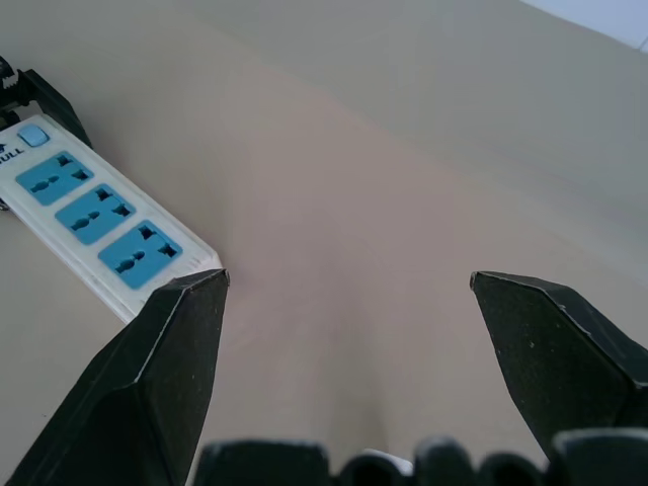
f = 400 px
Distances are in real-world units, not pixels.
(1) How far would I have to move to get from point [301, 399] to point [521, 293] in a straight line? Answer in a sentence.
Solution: Measured point to point, point [301, 399] and point [521, 293] are 0.162 m apart.
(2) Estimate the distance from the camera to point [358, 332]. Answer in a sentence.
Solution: The distance from the camera to point [358, 332] is 0.241 m.
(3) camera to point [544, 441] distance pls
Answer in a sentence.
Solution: In this image, the depth of point [544, 441] is roughly 0.073 m.
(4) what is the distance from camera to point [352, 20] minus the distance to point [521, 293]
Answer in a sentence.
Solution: In this image, point [352, 20] is behind point [521, 293] by roughly 0.357 m.
